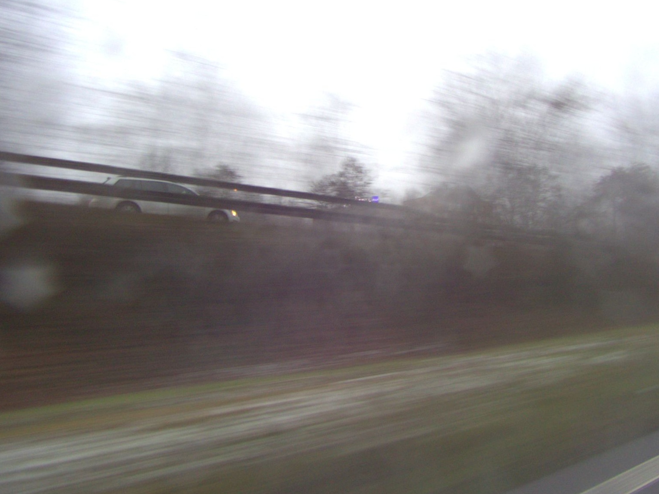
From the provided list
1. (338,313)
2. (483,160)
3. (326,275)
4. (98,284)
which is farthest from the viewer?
(483,160)

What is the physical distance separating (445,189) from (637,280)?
9.39m

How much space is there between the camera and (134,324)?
742 centimetres

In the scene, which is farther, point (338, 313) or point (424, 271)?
point (424, 271)

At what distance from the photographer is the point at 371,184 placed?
1075cm

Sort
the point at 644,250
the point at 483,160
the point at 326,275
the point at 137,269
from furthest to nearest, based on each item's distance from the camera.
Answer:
1. the point at 644,250
2. the point at 483,160
3. the point at 326,275
4. the point at 137,269

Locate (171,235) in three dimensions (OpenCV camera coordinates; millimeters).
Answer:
(-3404, -241, 9110)

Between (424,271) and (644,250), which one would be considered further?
(644,250)

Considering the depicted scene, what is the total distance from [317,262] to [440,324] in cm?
320

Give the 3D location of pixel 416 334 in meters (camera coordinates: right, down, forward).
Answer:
(1.89, 1.82, 9.21)

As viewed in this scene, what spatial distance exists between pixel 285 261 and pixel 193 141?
131 inches

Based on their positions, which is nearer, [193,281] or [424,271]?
[193,281]

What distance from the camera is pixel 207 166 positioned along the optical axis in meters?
7.83

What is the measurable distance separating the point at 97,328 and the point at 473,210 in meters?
9.50

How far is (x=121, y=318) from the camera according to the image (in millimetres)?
7307

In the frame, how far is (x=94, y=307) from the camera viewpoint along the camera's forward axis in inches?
287

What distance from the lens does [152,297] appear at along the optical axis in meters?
7.94

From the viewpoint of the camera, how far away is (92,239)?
7.31m

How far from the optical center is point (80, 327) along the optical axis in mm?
6718

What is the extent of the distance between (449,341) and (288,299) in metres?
3.52

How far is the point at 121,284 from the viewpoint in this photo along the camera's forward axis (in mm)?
8032

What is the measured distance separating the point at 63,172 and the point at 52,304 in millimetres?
2153

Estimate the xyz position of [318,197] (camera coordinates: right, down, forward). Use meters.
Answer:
(-0.25, -1.07, 9.66)
